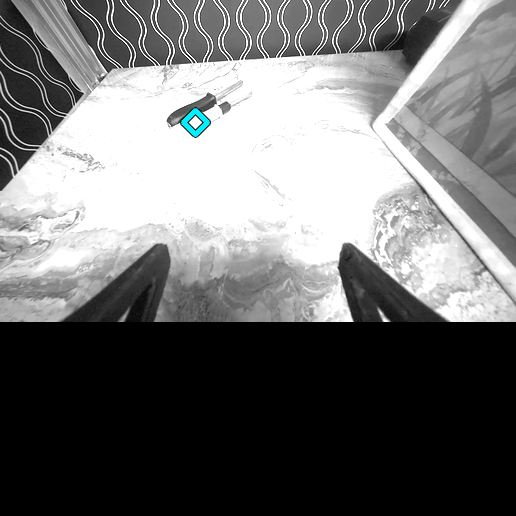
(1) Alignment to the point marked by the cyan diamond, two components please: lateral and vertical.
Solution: Left: 7.7cm, up: 1.4cm.
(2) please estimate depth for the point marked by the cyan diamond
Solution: About 23.9cm.
